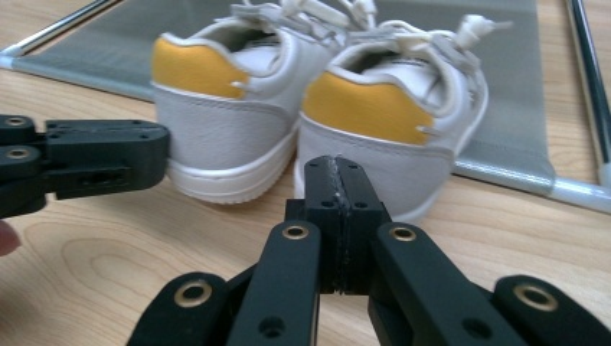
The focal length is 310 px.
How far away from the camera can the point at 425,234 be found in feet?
0.24

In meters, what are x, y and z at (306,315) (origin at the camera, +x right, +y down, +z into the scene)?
(0.000, 0.023, 0.050)

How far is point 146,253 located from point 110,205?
43 mm

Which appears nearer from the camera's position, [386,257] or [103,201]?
[386,257]

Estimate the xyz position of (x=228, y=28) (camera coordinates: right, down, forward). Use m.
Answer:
(-0.035, -0.067, 0.143)

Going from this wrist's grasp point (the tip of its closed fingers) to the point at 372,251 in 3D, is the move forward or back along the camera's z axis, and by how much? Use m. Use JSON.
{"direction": "back", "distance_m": 0.036}

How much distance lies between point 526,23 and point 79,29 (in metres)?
0.43

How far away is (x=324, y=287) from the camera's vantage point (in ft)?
0.27

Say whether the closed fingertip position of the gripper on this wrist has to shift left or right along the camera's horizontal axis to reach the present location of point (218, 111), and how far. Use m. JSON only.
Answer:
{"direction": "left", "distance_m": 0.041}

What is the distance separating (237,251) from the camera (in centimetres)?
15.4

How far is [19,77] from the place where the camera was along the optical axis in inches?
10.88

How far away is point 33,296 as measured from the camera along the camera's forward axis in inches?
5.80

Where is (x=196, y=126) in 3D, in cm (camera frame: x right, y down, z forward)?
(-4.1, -1.8, 12.0)

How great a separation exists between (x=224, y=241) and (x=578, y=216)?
175 millimetres

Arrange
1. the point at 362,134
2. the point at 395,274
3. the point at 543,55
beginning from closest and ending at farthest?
1. the point at 395,274
2. the point at 362,134
3. the point at 543,55

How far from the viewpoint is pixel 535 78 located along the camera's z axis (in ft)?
0.71

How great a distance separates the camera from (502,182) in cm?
16.2

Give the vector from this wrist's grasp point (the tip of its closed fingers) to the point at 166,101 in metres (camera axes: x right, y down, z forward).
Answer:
(-0.062, -0.036, 0.008)

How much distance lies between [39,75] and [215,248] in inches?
9.98

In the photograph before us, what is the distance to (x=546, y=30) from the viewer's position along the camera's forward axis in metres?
0.26

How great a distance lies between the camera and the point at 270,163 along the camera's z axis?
0.453 ft

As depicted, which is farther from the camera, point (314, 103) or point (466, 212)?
point (466, 212)

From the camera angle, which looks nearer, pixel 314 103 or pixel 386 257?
pixel 386 257

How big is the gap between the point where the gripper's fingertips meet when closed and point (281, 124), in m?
0.04

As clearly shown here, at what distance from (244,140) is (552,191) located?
0.15 metres

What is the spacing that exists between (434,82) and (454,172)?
0.213ft

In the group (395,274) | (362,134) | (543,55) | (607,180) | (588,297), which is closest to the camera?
(395,274)
